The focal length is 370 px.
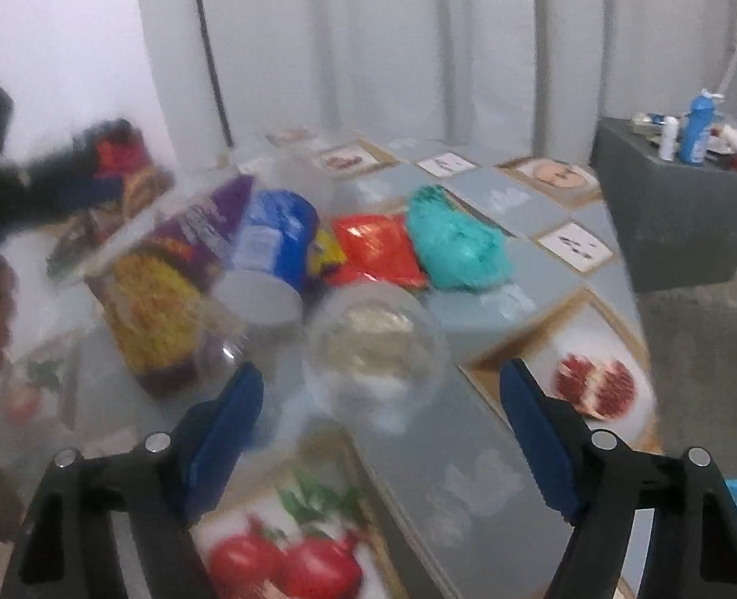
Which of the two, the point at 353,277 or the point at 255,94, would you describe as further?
the point at 255,94

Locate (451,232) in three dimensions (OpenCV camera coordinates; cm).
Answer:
(5.2, -4.2, 22.4)

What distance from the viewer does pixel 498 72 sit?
798 mm

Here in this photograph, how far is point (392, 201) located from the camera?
1.141 ft

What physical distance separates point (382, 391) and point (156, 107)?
131.7 centimetres

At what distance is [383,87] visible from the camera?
3.314 feet

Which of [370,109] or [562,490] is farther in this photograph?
[370,109]

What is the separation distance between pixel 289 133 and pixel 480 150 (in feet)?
1.081

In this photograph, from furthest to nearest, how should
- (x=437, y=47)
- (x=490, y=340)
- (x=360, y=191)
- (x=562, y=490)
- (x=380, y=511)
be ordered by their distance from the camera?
(x=437, y=47) → (x=360, y=191) → (x=490, y=340) → (x=380, y=511) → (x=562, y=490)

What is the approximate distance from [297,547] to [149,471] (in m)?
0.108

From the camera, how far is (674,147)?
1.758ft

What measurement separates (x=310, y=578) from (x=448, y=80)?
1.172 meters

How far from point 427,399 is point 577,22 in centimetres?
96.5

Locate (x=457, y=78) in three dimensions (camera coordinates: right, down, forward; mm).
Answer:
(264, -662, 932)

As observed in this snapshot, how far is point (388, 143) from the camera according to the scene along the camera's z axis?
468 millimetres

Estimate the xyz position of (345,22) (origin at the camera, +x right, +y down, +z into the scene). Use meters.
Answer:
(-0.080, -0.854, 0.895)

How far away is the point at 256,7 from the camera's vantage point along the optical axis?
898 millimetres

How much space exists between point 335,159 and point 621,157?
2.364ft

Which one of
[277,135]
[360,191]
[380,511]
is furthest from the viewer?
[277,135]

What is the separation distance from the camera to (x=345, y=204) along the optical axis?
0.354 metres

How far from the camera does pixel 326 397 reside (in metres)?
0.197

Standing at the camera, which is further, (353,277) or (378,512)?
(353,277)

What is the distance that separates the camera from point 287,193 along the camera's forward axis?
246 millimetres
